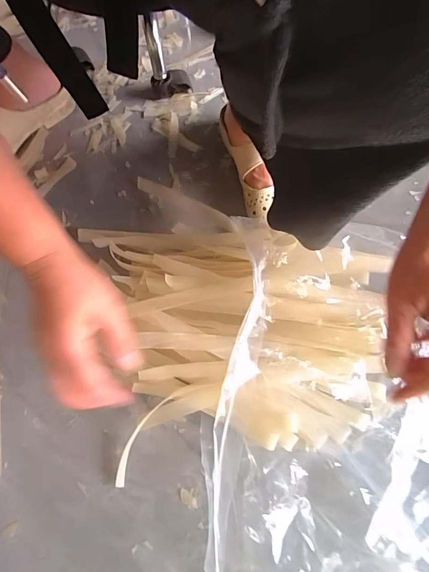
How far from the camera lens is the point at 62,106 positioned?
576 mm

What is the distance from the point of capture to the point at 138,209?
0.516 metres

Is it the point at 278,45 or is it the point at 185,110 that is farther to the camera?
the point at 185,110

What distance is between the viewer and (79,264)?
30.0 centimetres

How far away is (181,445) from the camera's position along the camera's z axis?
399 millimetres

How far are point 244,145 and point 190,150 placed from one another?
13.3cm

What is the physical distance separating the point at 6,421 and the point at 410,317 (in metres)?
0.439

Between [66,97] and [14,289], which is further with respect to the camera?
[66,97]

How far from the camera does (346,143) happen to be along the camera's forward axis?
206 mm

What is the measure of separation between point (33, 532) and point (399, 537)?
36.5cm

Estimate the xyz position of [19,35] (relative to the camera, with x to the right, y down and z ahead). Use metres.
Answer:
(-0.271, -0.347, 0.486)

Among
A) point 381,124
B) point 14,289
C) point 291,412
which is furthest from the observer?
point 14,289

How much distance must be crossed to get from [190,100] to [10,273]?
1.264ft

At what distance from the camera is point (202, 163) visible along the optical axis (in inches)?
21.43

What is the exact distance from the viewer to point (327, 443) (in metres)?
0.381

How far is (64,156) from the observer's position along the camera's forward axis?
56.0 cm

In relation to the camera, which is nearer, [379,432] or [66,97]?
[379,432]

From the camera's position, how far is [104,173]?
2.463 ft

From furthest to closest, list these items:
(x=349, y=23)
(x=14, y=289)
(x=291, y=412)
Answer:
1. (x=14, y=289)
2. (x=291, y=412)
3. (x=349, y=23)

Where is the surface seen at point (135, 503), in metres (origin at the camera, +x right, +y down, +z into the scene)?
(-0.085, 0.230, 0.378)

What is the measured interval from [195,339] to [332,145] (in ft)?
0.772

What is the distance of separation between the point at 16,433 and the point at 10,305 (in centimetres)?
16.5

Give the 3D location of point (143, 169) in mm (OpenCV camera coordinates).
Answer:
(-109, -179, 545)
